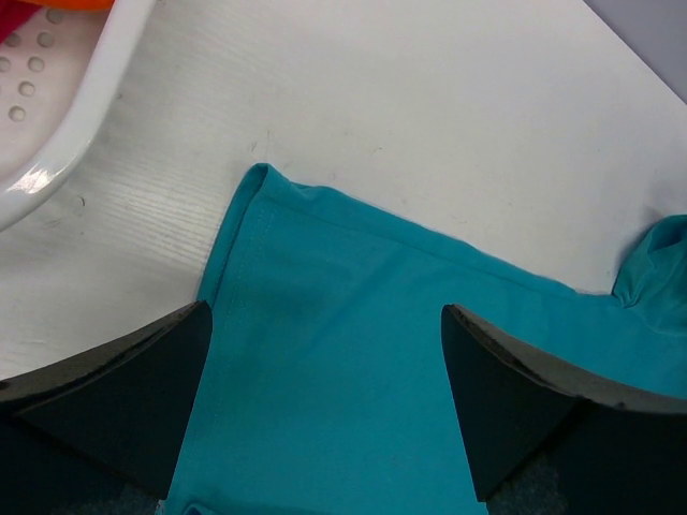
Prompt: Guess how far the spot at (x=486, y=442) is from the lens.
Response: Approx. 10.4 centimeters

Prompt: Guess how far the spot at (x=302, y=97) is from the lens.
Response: Approx. 24.9 centimeters

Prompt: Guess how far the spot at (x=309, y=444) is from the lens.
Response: Approx. 25.7 centimeters

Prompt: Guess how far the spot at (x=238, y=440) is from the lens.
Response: Approx. 23.6 centimeters

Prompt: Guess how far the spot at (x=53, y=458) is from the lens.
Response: Approx. 6.9 centimeters

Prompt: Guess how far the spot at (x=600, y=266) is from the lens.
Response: Approx. 39.3 centimeters

